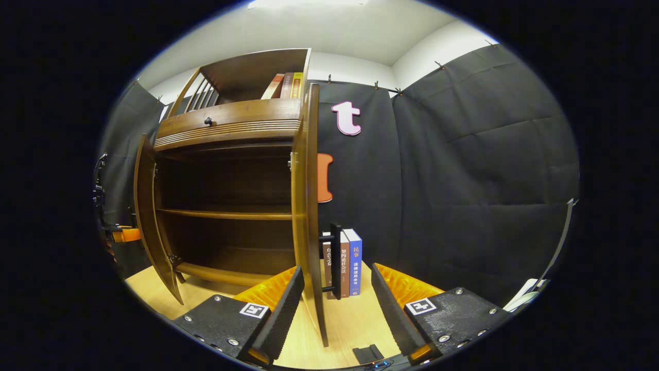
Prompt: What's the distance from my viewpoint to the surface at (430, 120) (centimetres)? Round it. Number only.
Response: 78

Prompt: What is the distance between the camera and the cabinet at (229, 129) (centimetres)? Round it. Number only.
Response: 39

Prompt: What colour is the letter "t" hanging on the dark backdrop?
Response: The letter "t" is pink.

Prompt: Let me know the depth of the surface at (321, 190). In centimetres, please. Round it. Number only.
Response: 98

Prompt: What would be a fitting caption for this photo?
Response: A gripper's fisheye view of an open wooden cabinet in front of black curtains.

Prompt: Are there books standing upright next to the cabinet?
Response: Yes, a few books are standing upright beside the cabinet.

